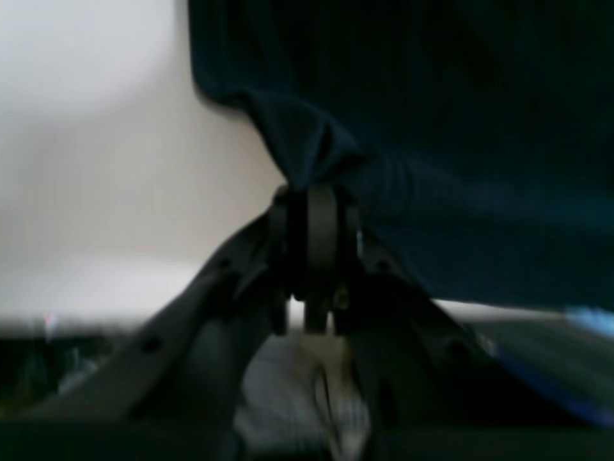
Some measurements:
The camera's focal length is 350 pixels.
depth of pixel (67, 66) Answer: About 15.9 centimeters
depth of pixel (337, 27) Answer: About 17.1 centimeters
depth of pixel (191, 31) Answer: About 16.3 centimeters
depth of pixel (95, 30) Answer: About 15.7 centimeters
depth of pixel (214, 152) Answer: About 17.1 centimeters
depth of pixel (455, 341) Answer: About 6.2 centimeters
